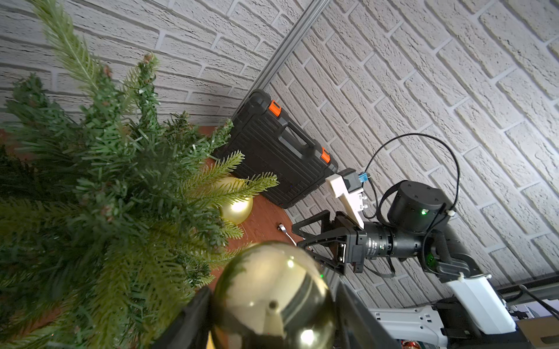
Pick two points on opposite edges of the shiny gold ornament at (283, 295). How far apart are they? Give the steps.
True span ≈ 5.1 cm
Opposite edges: (214, 295), (330, 295)
Span in the image = 330 - 214 = 116 px
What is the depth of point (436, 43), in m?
0.53
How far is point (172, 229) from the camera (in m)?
0.14
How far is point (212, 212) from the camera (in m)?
0.15
